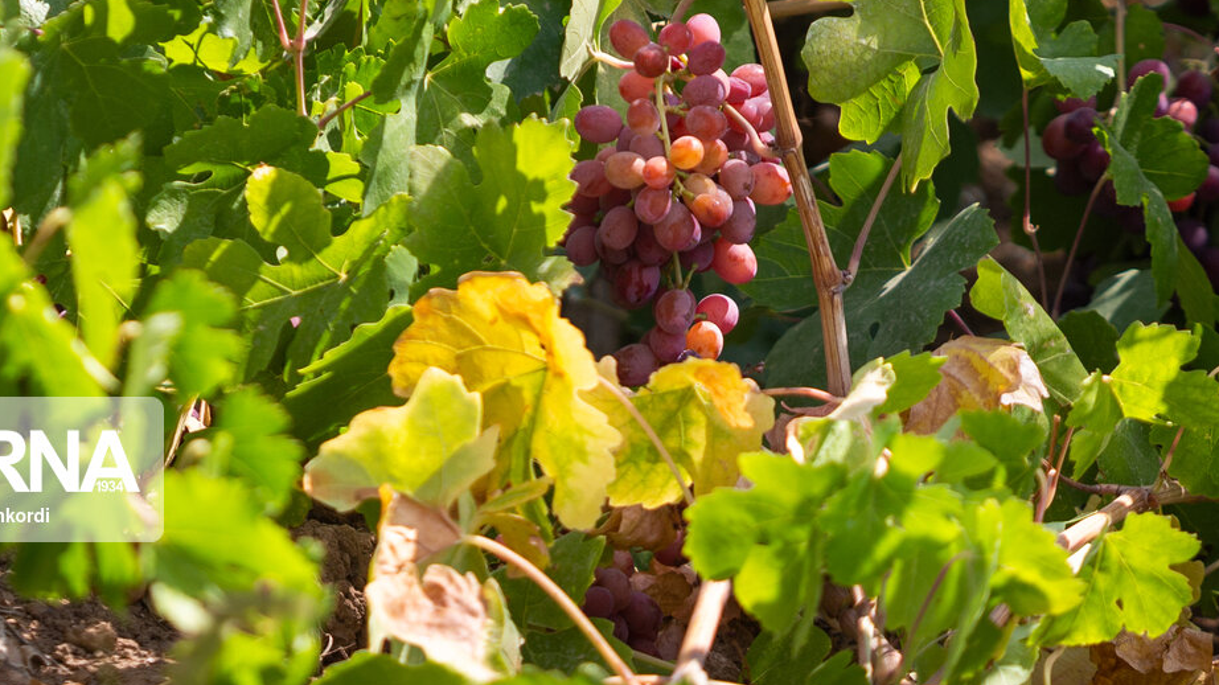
Of the bunch of red grapes near x=674, y=187 and the yellow grape leaf near x=517, y=384, the shallower in depth is the yellow grape leaf.
The yellow grape leaf near x=517, y=384 and the bunch of red grapes near x=674, y=187 sit about 6.7 inches from each other.
Pixel x=345, y=464 appears at a camera distance of 28.1 inches.
The z-distance from the camera to pixel x=229, y=553 is 22.9 inches.
The distance from the camera to pixel x=470, y=188 is 32.2 inches.
